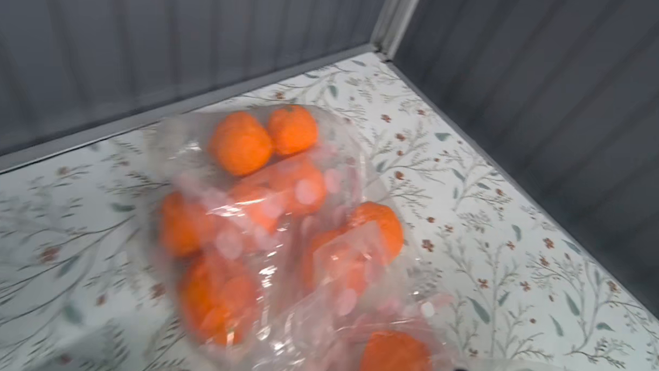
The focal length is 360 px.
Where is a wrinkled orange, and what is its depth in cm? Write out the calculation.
Location: (239, 145)
Edge pixels: (221, 121), (260, 168)
Size in pixels = sqrt((260 - 221)^2 + (168 - 121)^2) = 61 px
Physical size: about 6.4 cm
Depth = focal length * physical size / size in pixels = 360 * 6.4 / 61 = 37.8 cm
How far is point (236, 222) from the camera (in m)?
0.341
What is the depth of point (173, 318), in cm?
34.4
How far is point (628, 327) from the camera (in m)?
0.471
